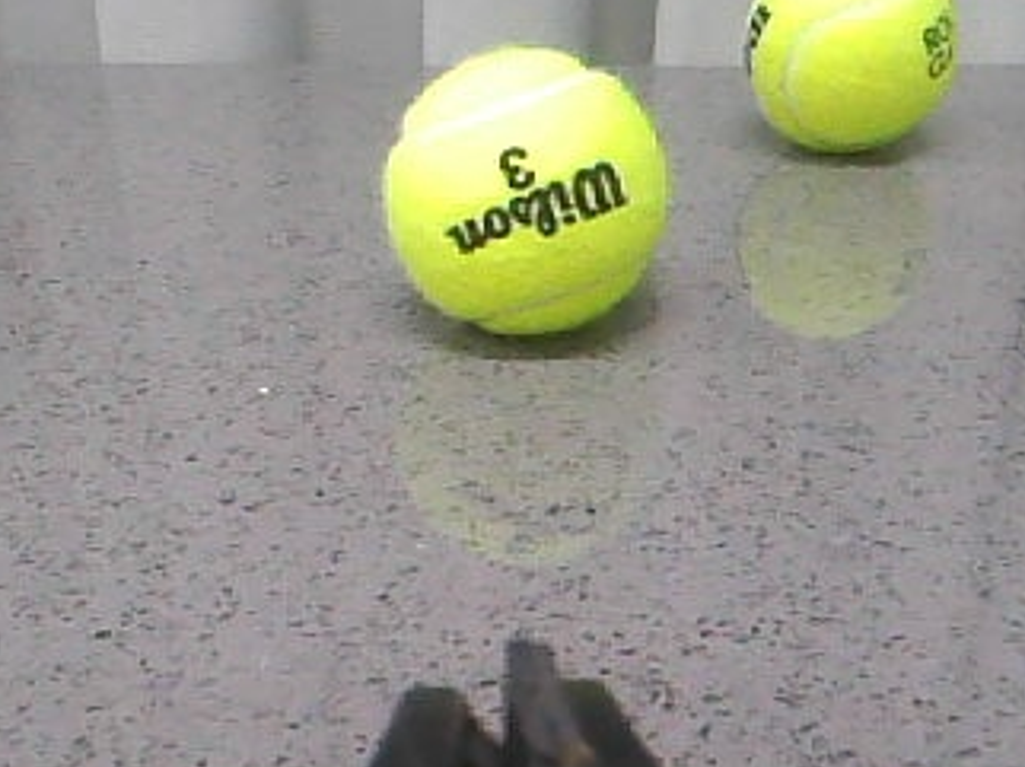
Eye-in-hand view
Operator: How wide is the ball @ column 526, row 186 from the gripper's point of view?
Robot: It's about 0.068 m across.
